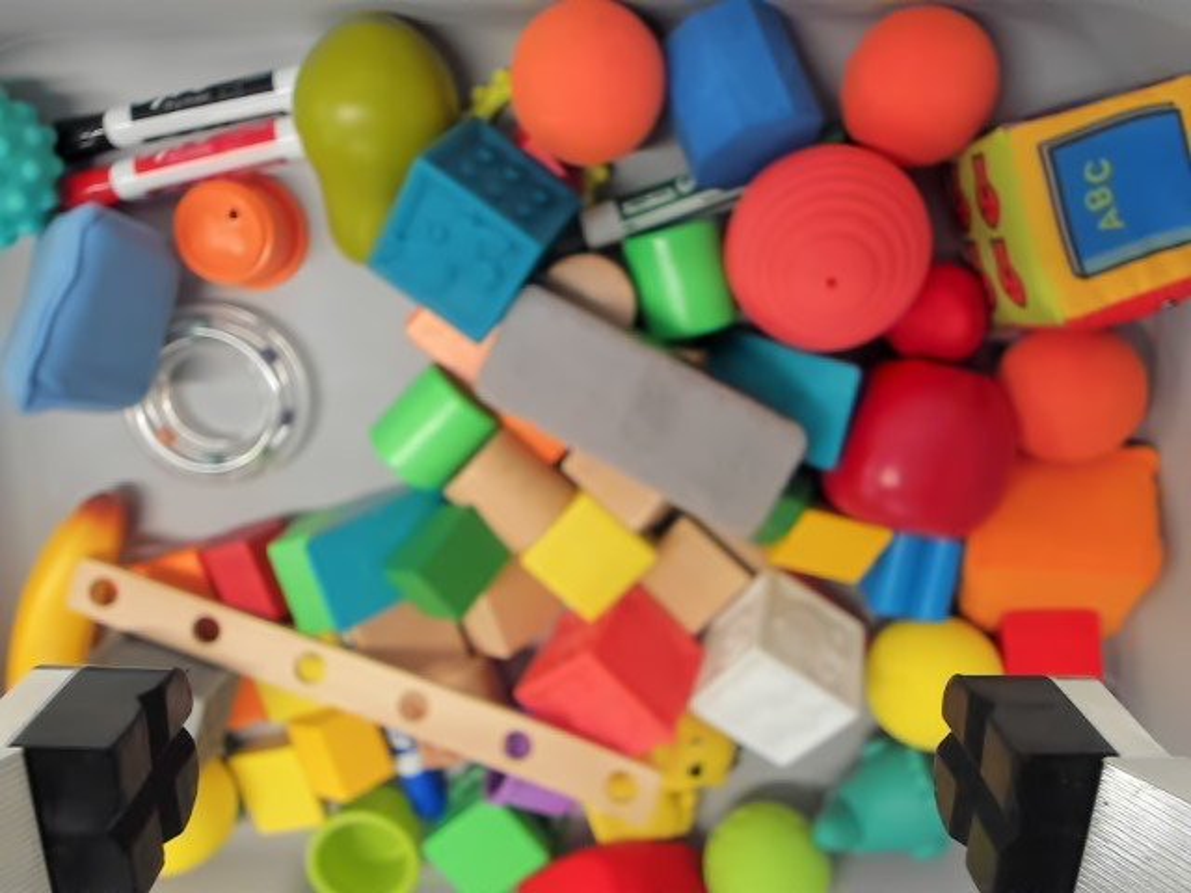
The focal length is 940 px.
The yellow cube near (588, 557) — how wide is it in reality?
A: 0.04 m B: 0.10 m C: 0.21 m D: 0.45 m
Answer: A: 0.04 m
Grasp planning: width of the red cube near (609, 679)?
A: 0.07 m B: 0.11 m
Answer: A: 0.07 m
depth of the yellow cube near (588, 557)
A: 0.42 m B: 0.22 m
Answer: A: 0.42 m
What is the distance between the camera and the red cube near (609, 679)?
A: 0.72 m B: 0.41 m
Answer: B: 0.41 m
